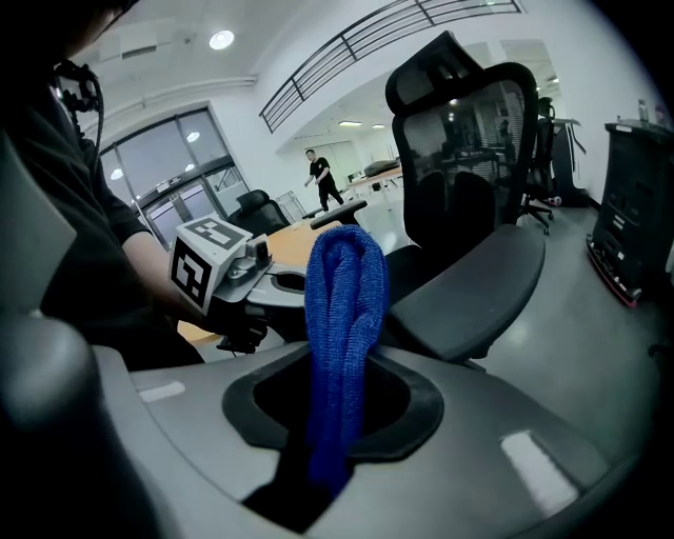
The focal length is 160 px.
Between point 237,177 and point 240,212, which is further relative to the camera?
point 237,177

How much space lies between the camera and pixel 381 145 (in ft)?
17.237

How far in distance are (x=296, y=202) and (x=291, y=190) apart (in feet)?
1.393

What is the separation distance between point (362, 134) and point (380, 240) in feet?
19.982

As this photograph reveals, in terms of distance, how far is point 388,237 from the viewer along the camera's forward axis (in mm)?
2023

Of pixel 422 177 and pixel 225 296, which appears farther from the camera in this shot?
pixel 422 177

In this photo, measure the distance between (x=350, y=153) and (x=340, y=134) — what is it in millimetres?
918

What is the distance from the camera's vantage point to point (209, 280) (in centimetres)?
12.3

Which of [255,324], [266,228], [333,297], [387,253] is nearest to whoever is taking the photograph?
[333,297]

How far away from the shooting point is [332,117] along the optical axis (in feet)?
10.668

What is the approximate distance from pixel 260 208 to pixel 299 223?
560 millimetres

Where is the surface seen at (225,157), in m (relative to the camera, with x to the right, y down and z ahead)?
(-2.923, -2.823, 3.250)

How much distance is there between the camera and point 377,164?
1754mm

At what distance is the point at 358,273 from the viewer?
3.85 inches

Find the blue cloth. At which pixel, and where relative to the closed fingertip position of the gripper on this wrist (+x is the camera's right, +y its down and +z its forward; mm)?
(342, 317), offset (11, -22, -17)

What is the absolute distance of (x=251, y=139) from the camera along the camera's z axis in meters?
3.400

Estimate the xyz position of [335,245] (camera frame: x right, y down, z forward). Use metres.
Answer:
(-0.001, -0.012, 0.105)

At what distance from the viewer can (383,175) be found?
165.7 cm
